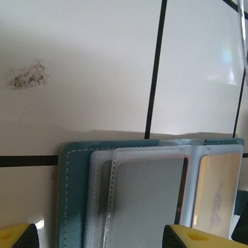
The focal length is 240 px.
Query: You're trying to reach the grey card @ (147, 226). Move left or right?
A. right B. left
Result: A.
Query: What's the approach distance from the fingertips to the grey card @ (147, 226)?
A. 5.6 inches B. 0.9 inches C. 3.0 inches D. 1.6 inches
Result: B.
